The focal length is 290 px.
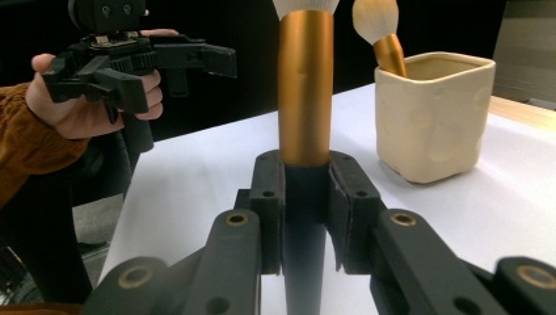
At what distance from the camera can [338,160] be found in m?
0.083

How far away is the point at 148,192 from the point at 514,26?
1617mm

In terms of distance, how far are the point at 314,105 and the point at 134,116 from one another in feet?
0.819

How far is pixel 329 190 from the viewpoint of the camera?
0.081 meters

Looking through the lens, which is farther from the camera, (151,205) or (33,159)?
(151,205)

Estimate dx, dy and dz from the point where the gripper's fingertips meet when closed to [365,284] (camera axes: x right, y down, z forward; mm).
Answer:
(54, 84, 91)

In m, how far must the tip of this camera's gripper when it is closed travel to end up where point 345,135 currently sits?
0.310

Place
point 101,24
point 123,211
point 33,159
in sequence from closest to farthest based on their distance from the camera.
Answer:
point 101,24 < point 33,159 < point 123,211

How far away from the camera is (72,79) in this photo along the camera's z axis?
18.7 centimetres

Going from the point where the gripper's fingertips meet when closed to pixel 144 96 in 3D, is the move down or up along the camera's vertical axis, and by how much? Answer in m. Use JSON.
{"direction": "up", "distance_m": 0.045}

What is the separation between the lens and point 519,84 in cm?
129.4

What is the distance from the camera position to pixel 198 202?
33.1 centimetres

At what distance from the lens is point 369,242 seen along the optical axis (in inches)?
2.70

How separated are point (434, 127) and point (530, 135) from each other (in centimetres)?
16.9

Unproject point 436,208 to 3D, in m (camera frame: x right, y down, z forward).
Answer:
(0.142, 0.046, 0.254)

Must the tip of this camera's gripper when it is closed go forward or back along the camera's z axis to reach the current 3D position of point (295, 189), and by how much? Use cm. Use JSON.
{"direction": "back", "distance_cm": 3.2}

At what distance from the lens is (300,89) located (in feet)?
0.243

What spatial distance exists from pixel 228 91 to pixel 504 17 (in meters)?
1.326

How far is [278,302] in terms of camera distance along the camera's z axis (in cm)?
20.3

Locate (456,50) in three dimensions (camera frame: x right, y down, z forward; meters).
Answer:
(0.659, -0.391, 1.037)

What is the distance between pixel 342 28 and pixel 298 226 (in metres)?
0.837

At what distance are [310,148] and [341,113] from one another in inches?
16.51

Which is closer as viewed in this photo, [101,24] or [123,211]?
[101,24]

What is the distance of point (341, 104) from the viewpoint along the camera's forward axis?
51.5cm

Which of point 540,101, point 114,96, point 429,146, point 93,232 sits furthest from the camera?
point 93,232

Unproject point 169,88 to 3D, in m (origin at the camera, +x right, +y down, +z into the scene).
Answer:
(-0.103, -0.066, 0.273)

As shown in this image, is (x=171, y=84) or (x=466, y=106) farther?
(x=171, y=84)
